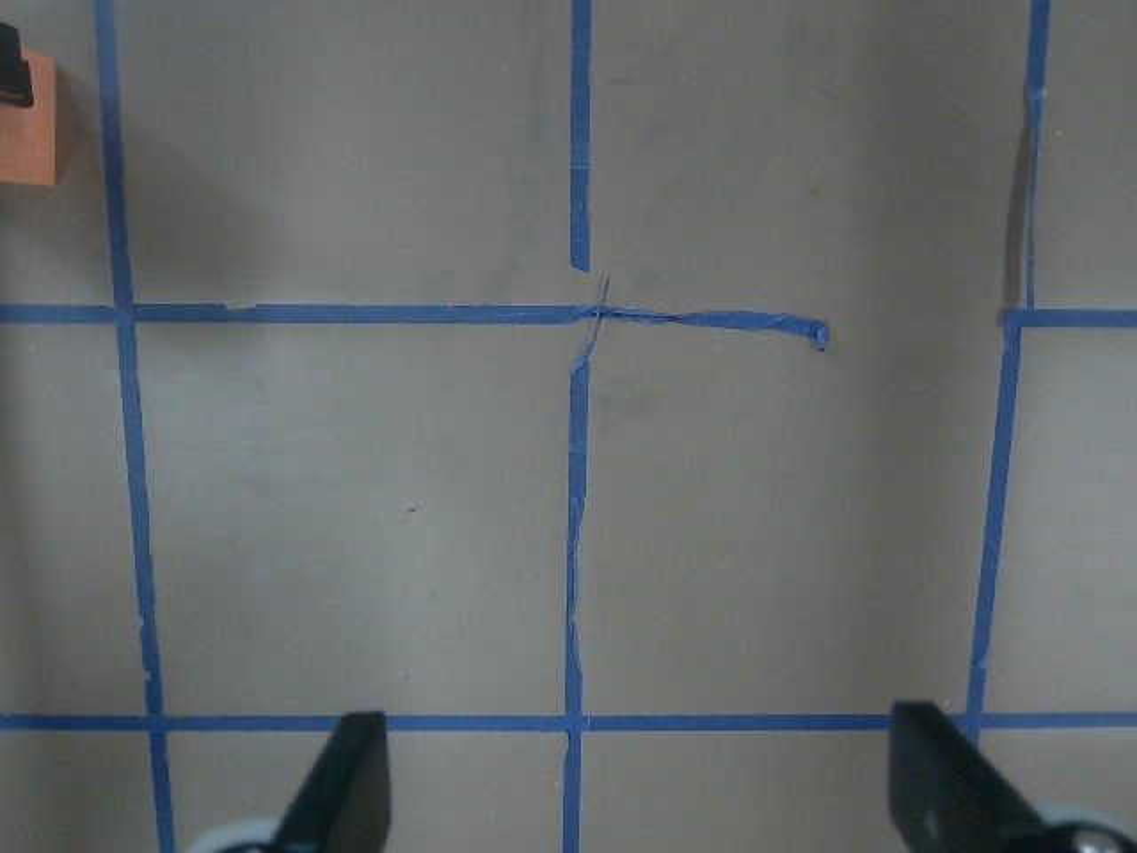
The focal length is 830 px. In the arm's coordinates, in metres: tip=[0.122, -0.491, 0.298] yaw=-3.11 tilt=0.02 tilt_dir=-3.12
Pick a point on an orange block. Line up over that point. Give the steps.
Orange block: pixel (25, 128)
Going straight down, the gripper lands at: (585, 474)
Error right in the image ≈ -0.275 m
Error up in the image ≈ 0.187 m
Image right, in the arm's axes = (cos(yaw), sin(yaw)) = (cos(-3.11), sin(-3.11)) = (-1.000, -0.032)
Image up, in the arm's axes = (-sin(yaw), cos(yaw)) = (0.032, -1.000)
Move = error right * image right + error up * image up = -0.275 * (-1.000, -0.032) + 0.187 * (0.032, -1.000) = (0.281, -0.178) m
New position = tip + move = (0.122, -0.491) + (0.281, -0.178) = (0.403, -0.669) m
Distance to move = sqrt(0.281^2 + (-0.178)^2) = 0.333 m
Lined up to begin with (within 0.02 m)? 0.333 >= 0.02, so no
